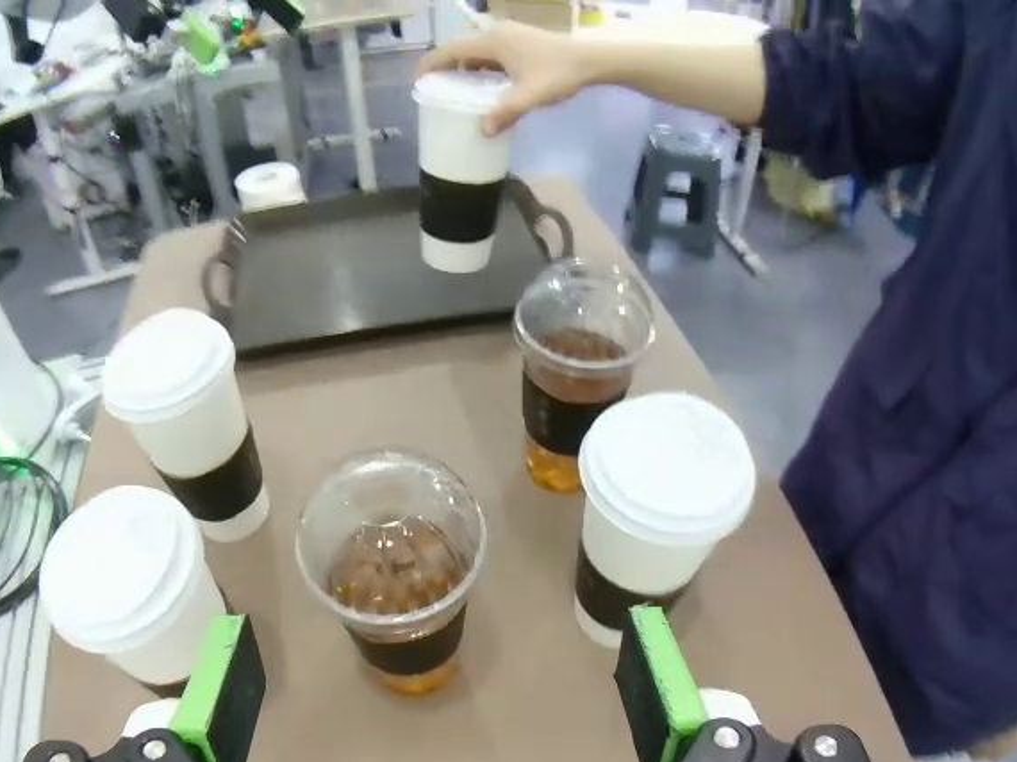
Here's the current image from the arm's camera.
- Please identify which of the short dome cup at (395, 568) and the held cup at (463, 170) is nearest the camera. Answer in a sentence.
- Of the short dome cup at (395, 568) and the held cup at (463, 170), the one in front from the camera's view is the short dome cup.
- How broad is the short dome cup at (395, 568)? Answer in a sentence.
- To fit around the short dome cup at (395, 568), the fingers should spread 0.083 m.
